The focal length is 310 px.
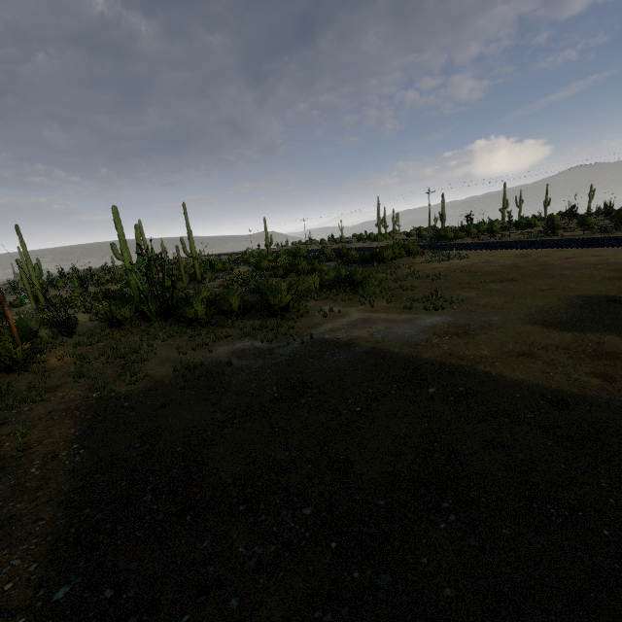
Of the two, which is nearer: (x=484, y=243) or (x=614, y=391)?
(x=614, y=391)

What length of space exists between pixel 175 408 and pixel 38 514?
11.7 feet

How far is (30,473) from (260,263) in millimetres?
35817

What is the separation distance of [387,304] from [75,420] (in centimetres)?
1442

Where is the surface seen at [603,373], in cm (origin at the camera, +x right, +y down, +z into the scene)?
(729, 156, 776)

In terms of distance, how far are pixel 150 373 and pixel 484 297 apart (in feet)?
52.1

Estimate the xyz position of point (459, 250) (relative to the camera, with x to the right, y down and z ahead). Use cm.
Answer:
(1638, -671, 3438)

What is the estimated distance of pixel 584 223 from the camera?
4103cm

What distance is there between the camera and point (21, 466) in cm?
728

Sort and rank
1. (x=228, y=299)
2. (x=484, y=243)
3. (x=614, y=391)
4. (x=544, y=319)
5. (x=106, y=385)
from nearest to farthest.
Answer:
(x=614, y=391) < (x=106, y=385) < (x=544, y=319) < (x=228, y=299) < (x=484, y=243)

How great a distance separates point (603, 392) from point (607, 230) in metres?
35.5

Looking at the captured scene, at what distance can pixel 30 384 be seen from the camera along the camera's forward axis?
1182 centimetres

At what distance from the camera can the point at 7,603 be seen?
165 inches

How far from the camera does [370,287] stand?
2130cm

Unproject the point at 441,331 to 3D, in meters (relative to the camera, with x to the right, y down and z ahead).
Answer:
(5.03, 0.80, 11.98)

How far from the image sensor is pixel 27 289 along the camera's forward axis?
114 feet

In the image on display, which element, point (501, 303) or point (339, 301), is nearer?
point (501, 303)

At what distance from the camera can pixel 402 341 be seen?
11672mm

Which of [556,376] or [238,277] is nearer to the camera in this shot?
[556,376]

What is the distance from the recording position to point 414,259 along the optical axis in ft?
106

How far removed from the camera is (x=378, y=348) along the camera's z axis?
11328mm

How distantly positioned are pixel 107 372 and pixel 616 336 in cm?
1794

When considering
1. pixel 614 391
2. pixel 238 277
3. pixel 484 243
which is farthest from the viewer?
pixel 484 243
